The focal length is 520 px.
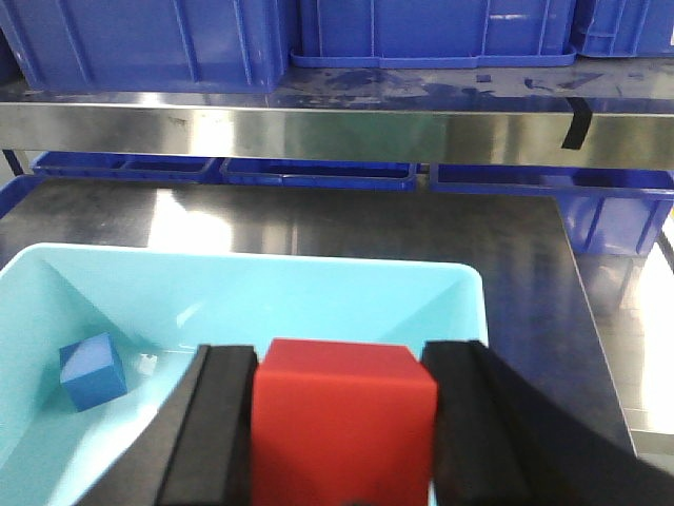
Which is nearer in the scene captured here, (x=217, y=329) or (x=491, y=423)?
(x=491, y=423)

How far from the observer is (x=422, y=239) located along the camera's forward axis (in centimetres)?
51.9

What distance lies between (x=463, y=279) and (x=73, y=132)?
476 millimetres

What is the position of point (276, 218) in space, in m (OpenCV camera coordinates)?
(-0.065, -0.018, 0.561)

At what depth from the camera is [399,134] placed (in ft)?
1.744

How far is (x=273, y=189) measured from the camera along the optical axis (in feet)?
1.994

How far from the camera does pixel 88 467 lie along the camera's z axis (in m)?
0.345

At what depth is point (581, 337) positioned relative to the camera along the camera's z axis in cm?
41.4

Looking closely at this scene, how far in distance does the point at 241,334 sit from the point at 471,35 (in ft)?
1.536

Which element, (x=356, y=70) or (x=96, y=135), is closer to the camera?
(x=96, y=135)

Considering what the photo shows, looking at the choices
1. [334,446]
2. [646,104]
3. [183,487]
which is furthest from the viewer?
[646,104]

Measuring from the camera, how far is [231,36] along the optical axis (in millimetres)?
569

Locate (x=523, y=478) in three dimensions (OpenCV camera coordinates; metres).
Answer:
(0.025, 0.032, 0.069)

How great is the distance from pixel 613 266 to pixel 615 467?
1171 millimetres

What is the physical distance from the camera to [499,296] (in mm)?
453

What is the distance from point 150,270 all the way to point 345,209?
0.818 ft

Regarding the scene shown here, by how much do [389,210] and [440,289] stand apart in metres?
0.224

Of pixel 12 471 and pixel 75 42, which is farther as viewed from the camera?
pixel 75 42

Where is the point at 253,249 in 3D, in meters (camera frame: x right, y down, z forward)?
(-0.083, 0.014, 0.520)

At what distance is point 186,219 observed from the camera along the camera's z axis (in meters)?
0.567

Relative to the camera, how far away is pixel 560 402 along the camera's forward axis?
1.215ft

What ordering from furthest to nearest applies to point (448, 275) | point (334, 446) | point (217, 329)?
point (217, 329)
point (448, 275)
point (334, 446)

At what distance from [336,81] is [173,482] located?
1.944 ft
